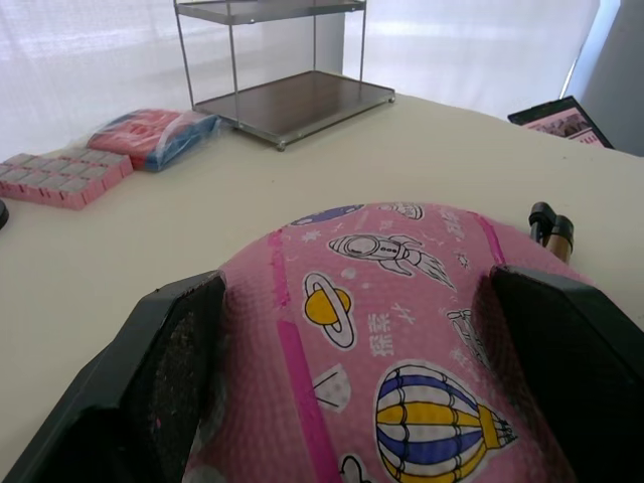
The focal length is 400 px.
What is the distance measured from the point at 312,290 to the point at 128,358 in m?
0.041

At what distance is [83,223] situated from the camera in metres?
0.407

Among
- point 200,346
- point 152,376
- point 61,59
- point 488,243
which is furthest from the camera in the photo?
point 61,59

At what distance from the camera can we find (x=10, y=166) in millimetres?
462

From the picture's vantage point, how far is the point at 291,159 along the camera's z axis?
0.530m

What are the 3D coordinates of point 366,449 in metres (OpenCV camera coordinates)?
(0.007, 0.035, 0.068)

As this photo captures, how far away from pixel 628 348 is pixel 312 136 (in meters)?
0.564

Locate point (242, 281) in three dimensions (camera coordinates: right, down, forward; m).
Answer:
(-0.021, 0.010, 0.100)

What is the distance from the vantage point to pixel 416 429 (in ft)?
0.229

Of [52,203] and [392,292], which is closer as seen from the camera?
[392,292]

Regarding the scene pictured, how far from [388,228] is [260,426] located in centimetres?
6.1

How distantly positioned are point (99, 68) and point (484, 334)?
72.7 cm

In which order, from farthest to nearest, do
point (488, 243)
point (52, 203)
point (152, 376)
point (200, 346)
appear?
point (52, 203)
point (488, 243)
point (200, 346)
point (152, 376)

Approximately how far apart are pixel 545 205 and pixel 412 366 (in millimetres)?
354

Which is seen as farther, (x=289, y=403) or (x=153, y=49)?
(x=153, y=49)

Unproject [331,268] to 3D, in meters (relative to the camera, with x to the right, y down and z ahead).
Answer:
(0.002, 0.006, 0.094)

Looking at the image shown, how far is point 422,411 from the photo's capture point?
7.2cm

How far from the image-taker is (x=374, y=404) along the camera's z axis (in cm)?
7.2

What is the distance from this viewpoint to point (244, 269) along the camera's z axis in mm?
105

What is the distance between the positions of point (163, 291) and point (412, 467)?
5.6 cm

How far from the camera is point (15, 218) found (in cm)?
41.0

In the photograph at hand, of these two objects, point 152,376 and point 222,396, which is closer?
point 152,376

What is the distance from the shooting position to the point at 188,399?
7.7 cm
